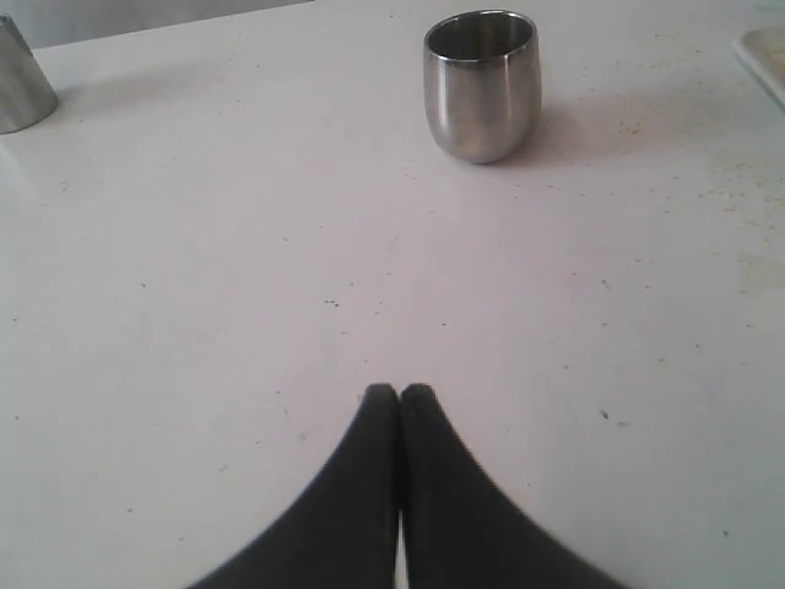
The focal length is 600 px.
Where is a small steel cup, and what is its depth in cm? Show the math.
Location: (482, 84)
Edges: (423, 87), (541, 87)
Apparent size = 541 - 423 = 118 px
True size ≈ 8.4 cm
Distance from the camera = focal length · true size / apparent size = 600 · 8.4 / 118 = 42.7 cm
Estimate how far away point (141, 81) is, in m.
0.671
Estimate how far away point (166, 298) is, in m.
0.391
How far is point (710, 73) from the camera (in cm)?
51.7
